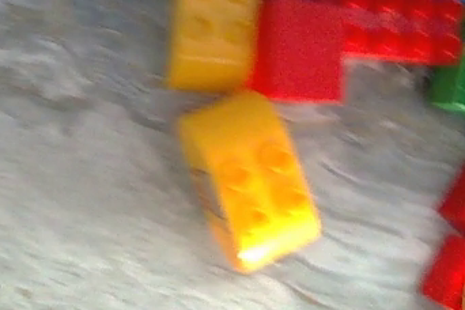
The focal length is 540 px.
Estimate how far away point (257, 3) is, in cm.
21.1
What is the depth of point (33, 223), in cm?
20.6
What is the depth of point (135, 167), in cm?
21.7
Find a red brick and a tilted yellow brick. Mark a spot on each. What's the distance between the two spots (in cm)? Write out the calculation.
Red brick: pixel (299, 45), depth ≈ 20.4 cm
Tilted yellow brick: pixel (249, 181), depth ≈ 18.8 cm
Gap across the image ≈ 5.3 cm
Depth gap = 20.4 - 18.8 = 1.6 cm
Distance = √(gap across the image² + depth gap²) = √(5.3² + 1.6²) = 5.5 cm
